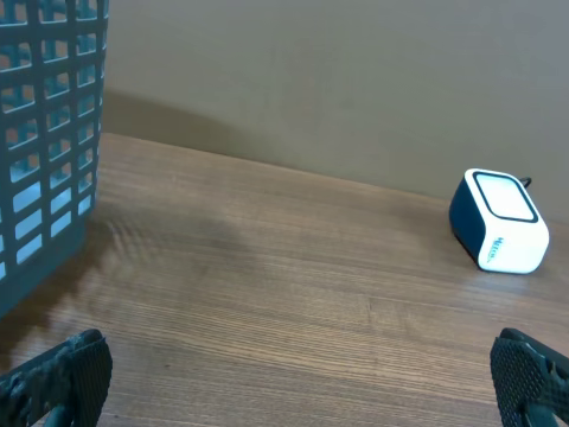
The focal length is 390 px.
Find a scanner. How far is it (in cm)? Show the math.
Pixel: (500, 222)
Endpoints: (466, 171), (526, 273)
Span in the image = √((526 − 466)² + (273 − 171)²) = 118 px
Actual span ≈ 14.8 cm
Distance from the camera = focal length × actual span ÷ span in the image = 390 × 14.8 ÷ 118 = 48.9 cm
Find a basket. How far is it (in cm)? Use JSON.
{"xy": [6, 142], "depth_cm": 22.4}
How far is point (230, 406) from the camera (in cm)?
26.2
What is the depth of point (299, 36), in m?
0.532
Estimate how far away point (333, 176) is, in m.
0.638
